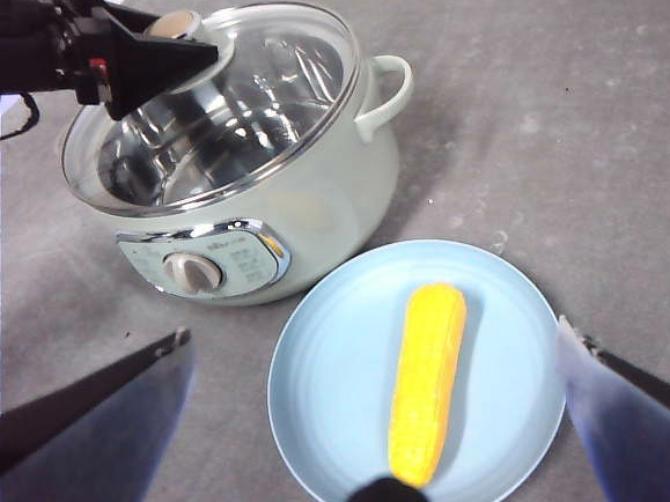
For a 2 cm opening, is the corn narrow enough? (yes/no)
No
Next, the distance between the corn at 435,308 and the lid at 201,142. (in cm)
28.9 cm
How long is the corn, measured along its longest visible side? (in cm)
12.7 cm
Can you see whether the light-blue plate or the lid is farther from the camera?
The lid
